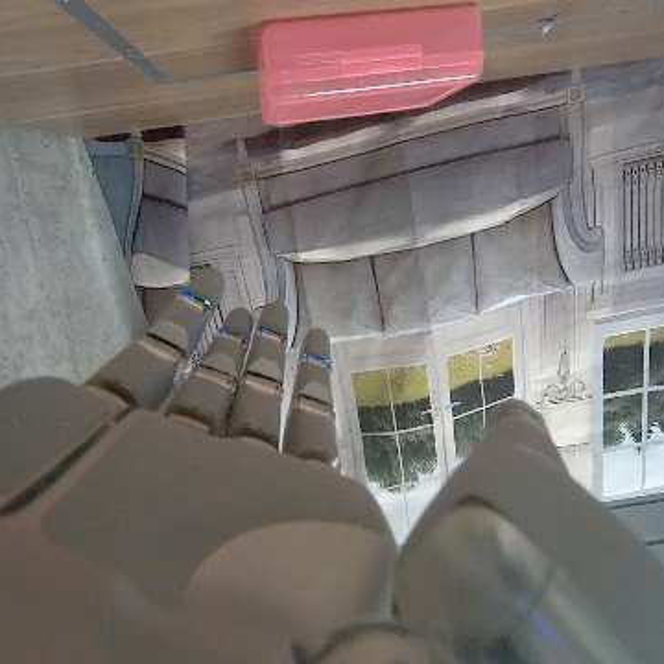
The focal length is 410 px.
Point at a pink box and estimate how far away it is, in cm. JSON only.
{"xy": [371, 63], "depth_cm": 35.7}
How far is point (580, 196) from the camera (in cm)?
78.1
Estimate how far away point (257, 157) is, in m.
0.727
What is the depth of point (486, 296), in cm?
81.2
